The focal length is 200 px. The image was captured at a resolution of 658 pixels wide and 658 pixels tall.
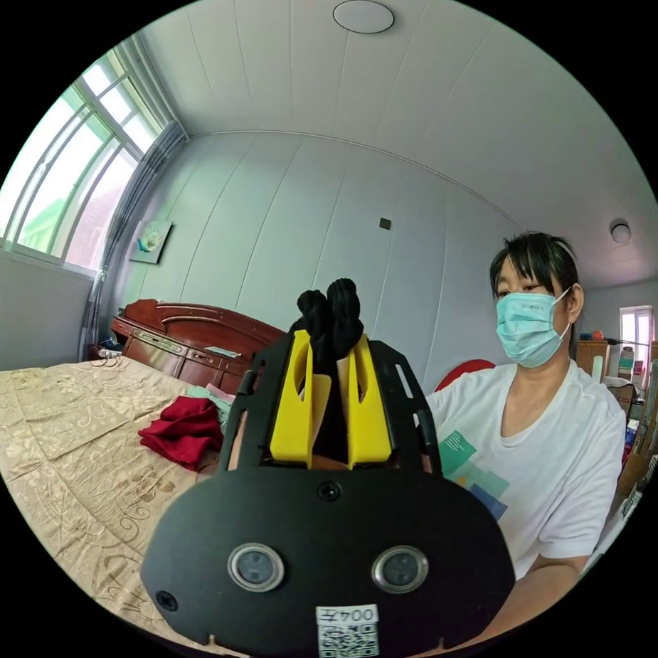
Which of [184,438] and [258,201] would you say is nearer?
[184,438]

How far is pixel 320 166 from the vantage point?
68.92 inches

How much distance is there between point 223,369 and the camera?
132.3 centimetres

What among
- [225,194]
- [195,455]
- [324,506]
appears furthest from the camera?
[225,194]

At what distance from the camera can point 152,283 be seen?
61.67 inches

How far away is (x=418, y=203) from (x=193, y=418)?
2.588 m

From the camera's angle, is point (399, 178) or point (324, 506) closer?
point (324, 506)

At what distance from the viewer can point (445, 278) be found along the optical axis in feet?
5.668

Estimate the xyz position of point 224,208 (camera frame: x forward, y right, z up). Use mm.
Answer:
(1671, -1069, 1241)

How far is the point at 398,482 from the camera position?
4.6cm

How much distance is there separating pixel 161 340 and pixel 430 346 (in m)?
2.370

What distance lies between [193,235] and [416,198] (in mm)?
2352

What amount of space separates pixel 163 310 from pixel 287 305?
125.2 centimetres

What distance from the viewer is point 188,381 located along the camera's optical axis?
4.181 feet

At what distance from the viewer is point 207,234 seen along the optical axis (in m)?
1.638

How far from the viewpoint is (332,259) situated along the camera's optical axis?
66.11 inches

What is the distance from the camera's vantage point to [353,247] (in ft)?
5.580

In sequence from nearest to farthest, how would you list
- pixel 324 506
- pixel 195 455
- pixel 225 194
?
pixel 324 506 < pixel 195 455 < pixel 225 194

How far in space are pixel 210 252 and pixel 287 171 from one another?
46.47 inches

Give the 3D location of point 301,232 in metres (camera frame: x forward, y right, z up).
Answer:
(1.688, -0.246, 0.870)

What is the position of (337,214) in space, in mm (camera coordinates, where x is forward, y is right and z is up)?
(1719, 79, 1084)

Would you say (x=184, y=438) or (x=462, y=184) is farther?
(x=462, y=184)

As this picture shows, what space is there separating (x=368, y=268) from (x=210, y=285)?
1.414 metres
